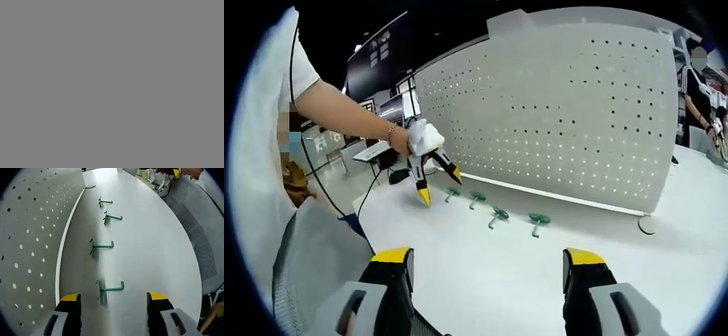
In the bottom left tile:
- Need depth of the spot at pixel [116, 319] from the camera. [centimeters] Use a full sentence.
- Along the camera's viewing axis, the spot at pixel [116, 319] is 10.3 centimetres out.
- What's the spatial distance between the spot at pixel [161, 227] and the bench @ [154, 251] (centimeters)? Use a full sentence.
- distance from the spot at pixel [161, 227] to the bench @ [154, 251] is roughly 8.1 centimetres
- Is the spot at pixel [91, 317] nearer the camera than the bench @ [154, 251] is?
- Yes
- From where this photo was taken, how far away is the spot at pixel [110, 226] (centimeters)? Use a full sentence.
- In this image, the depth of the spot at pixel [110, 226] is roughly 18.3 centimetres.
